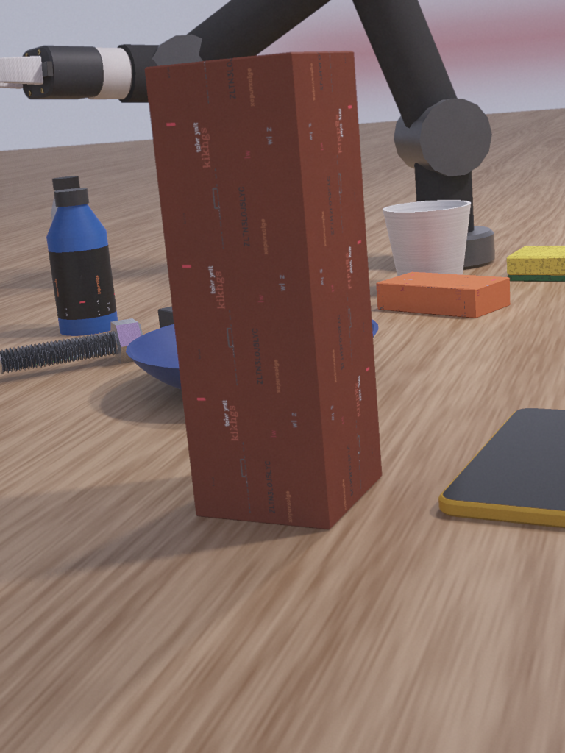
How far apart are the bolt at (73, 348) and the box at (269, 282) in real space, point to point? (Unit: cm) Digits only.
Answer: 39.7
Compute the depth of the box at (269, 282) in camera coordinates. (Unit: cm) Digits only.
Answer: 47.8
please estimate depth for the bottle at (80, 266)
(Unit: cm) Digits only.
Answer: 95.8
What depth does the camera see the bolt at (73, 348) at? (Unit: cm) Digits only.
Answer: 84.2
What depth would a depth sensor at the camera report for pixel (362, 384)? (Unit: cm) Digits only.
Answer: 53.1
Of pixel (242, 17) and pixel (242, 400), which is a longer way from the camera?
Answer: pixel (242, 17)
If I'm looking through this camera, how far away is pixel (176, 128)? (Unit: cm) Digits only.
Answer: 47.7
